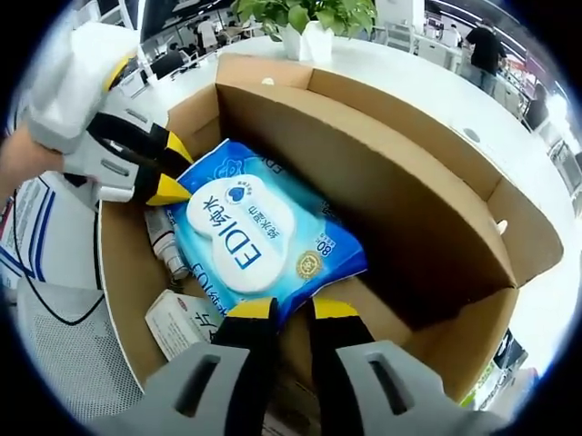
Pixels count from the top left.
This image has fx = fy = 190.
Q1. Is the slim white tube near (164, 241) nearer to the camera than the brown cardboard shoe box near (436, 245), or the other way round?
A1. The brown cardboard shoe box

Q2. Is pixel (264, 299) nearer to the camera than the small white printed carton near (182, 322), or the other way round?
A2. The small white printed carton near (182, 322)

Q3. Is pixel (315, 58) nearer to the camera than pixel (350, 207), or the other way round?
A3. Pixel (350, 207)

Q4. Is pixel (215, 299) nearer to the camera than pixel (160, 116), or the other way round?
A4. Pixel (215, 299)

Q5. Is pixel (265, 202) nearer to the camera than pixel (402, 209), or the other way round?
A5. Pixel (402, 209)

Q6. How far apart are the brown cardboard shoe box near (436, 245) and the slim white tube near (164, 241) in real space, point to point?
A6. 0.196 m

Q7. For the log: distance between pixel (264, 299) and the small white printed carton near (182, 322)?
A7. 0.050 m

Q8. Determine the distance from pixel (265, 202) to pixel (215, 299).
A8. 0.081 m

